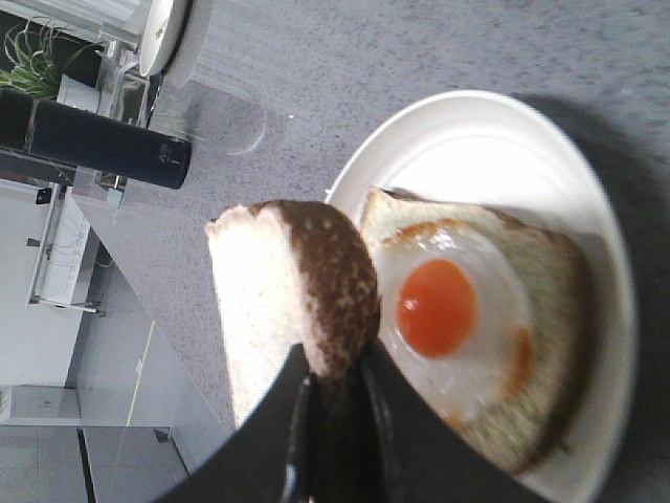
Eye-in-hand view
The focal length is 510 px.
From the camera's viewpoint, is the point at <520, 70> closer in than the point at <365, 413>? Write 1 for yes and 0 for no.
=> 0
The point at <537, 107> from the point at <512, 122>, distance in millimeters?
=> It's about 29 mm.
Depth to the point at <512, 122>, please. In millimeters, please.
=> That's 209 mm.
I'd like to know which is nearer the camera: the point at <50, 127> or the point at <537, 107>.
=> The point at <537, 107>, it seems.
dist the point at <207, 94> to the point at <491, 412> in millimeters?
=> Estimated: 606 mm.
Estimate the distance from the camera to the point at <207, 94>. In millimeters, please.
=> 693 mm or so.
